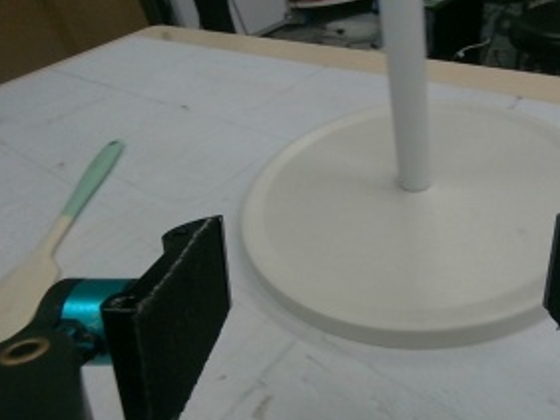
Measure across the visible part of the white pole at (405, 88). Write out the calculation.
Real size ~ 1.7 cm
Opposite edges: (391, 89), (425, 87)
Apparent size = sqrt((425 - 391)**2 + (89 - 87)**2) = 34 px
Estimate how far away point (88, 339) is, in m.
0.07
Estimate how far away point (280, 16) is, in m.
2.56
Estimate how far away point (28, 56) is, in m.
1.66
